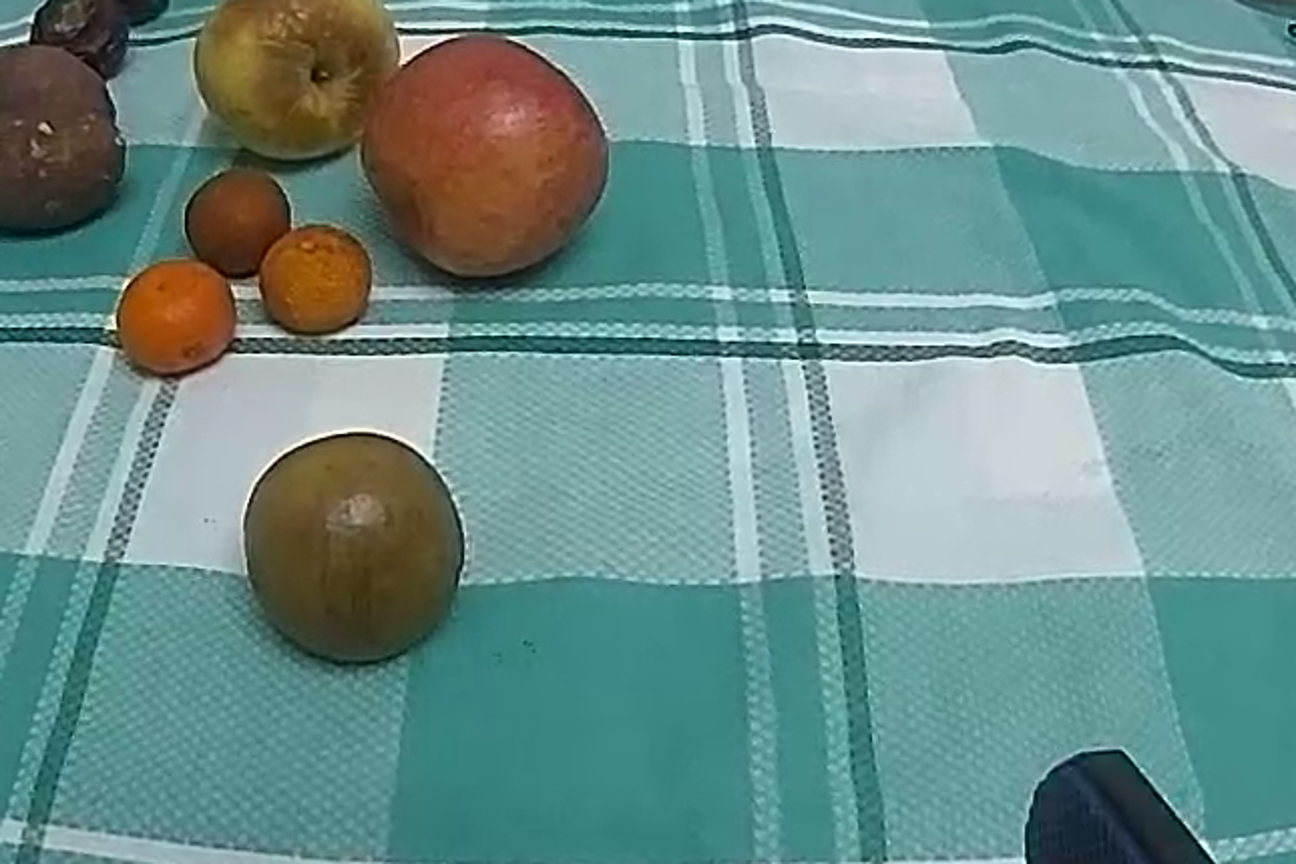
What's the depth to the small orange fruit at (171,322), in centimetres? Return JSON.
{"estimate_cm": 32.9}

Do you know how wide the red apple at (483,141) is, in centimetres? Return JSON.
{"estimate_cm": 6.3}

What's the camera's distance to the yellow apple at (294,59), in centimetres? Return JSON.
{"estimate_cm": 37.3}

Camera distance of the red apple at (483,141), in centimetres? Return JSON.
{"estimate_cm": 32.1}

